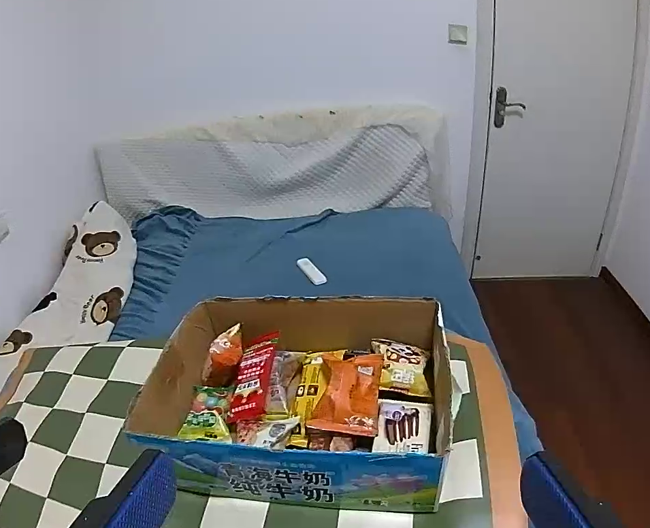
Compute the depth of the surface at x=197, y=150 in camera coordinates.
Options: 1.17 m | 1.71 m
1.71 m
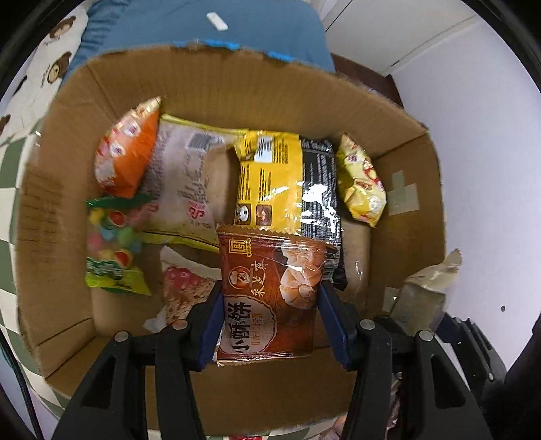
Compute the depth of the surface at x=331, y=263 in camera coordinates.
Options: 0.08 m | 0.18 m
0.18 m
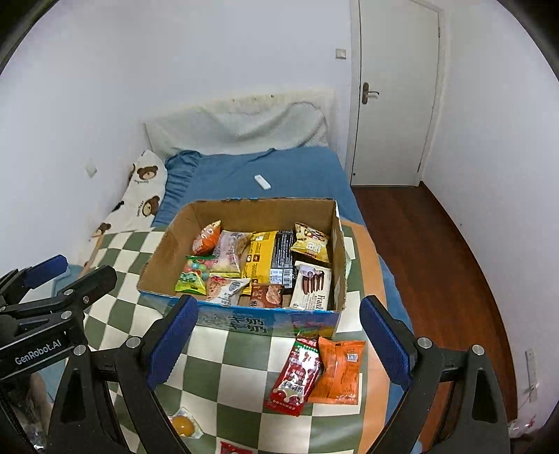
Compute the depth of the surface at x=137, y=375 in camera coordinates.
Options: 0.11 m | 0.05 m
0.05 m
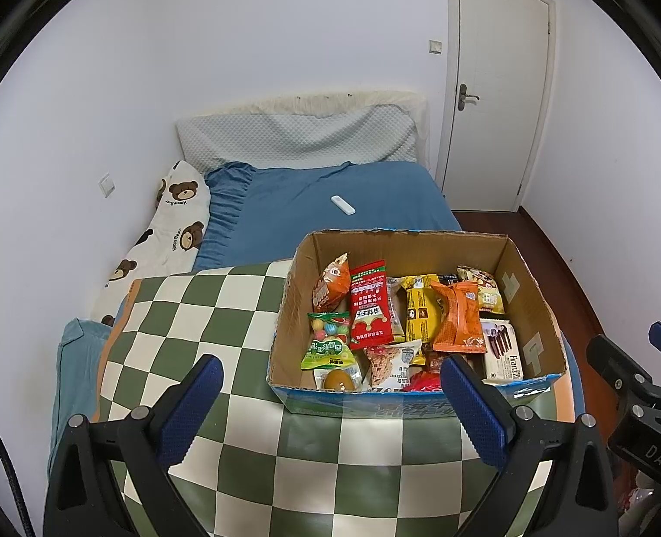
Compute the depth of the surface at x=225, y=130 in camera coordinates.
Options: 2.58 m | 1.36 m
1.36 m
